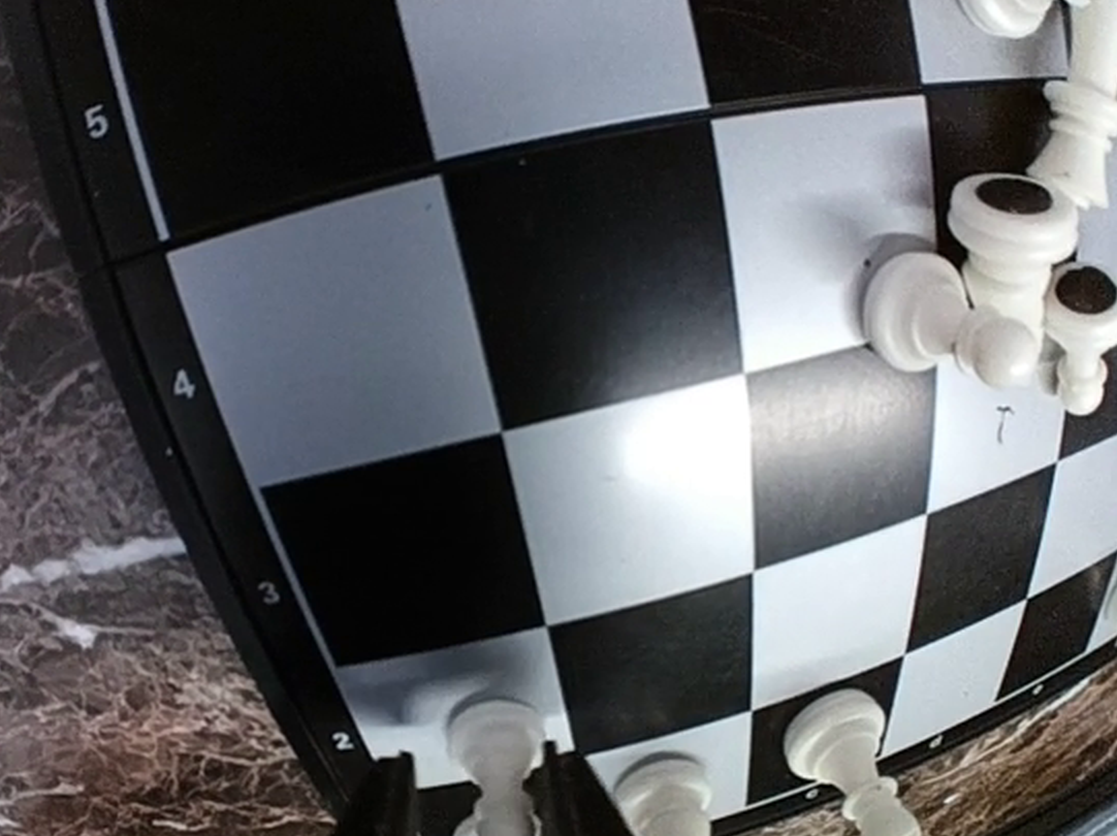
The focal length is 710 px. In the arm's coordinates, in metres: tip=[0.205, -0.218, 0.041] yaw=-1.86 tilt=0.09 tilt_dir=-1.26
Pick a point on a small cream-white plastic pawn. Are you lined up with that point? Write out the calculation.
Small cream-white plastic pawn: at (496, 735)
Going straight down, the gripper lands at: (479, 782)
Offset right in the picture ≈ 0.003 m
Offset up in the picture ≈ 0.003 m
Picture right, in the arm's axes = (cos(yaw), sin(yaw)) = (cos(-1.86), sin(-1.86)) = (-0.285, -0.958)
Picture up, in the arm's axes = (-sin(yaw), cos(yaw)) = (0.958, -0.285)
Move = offset right · picture right + offset up · picture up = 0.003 · (-0.285, -0.958) + 0.003 · (0.958, -0.285) = (0.002, -0.004) m
Goal = tip + move = (0.205, -0.218) + (0.002, -0.004) = (0.207, -0.222) m
Length of the move = √(0.002² + (-0.004)²) = 0.004 m
Lined up (within 0.02 m)? 0.004 < 0.02, so yes
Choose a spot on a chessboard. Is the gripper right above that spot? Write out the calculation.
Chessboard: at (496, 213)
Going straight down, the gripper lands at: (479, 782)
Offset right in the picture ≈ 0.003 m
Offset up in the picture ≈ 0.076 m
Picture right, in the arm's axes = (cos(yaw), sin(yaw)) = (cos(-1.86), sin(-1.86)) = (-0.285, -0.958)
Picture up, in the arm's axes = (-sin(yaw), cos(yaw)) = (0.958, -0.285)
Move = offset right · picture right + offset up · picture up = 0.003 · (-0.285, -0.958) + 0.076 · (0.958, -0.285) = (0.072, -0.025) m
Goal = tip + move = (0.205, -0.218) + (0.072, -0.025) = (0.277, -0.243) m
Length of the move = √(0.072² + (-0.025)²) = 0.076 m
Lined up (within 0.02 m)? 0.076 ≥ 0.02, so no
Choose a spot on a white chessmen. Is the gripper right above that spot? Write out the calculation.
White chessmen: at (833, 740)
Going straight down, the gripper lands at: (479, 782)
Offset right in the picture ≈ 0.062 m
Offset up in the picture ≈ -0.009 m, after correcting for the viewing angle (in raw pixels, the point is above the landing spot)
Picture right, in the arm's axes = (cos(yaw), sin(yaw)) = (cos(-1.86), sin(-1.86)) = (-0.285, -0.958)
Picture up, in the arm's axes = (-sin(yaw), cos(yaw)) = (0.958, -0.285)
Move = offset right · picture right + offset up · picture up = 0.062 · (-0.285, -0.958) + (-0.009) · (0.958, -0.285) = (-0.026, -0.057) m
Goal = tip + move = (0.205, -0.218) + (-0.026, -0.057) = (0.179, -0.275) m
Length of the move = √((-0.026)² + (-0.057)²) = 0.063 m
Lined up (within 0.02 m)? 0.063 ≥ 0.02, so no
